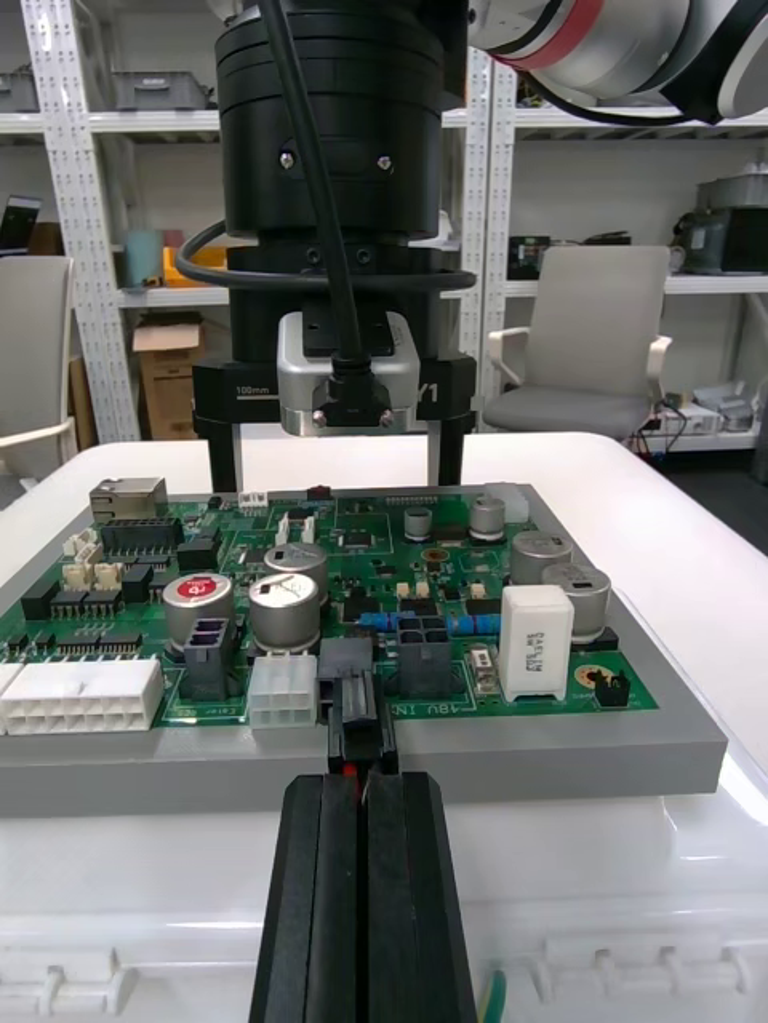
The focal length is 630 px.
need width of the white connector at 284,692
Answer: 16mm
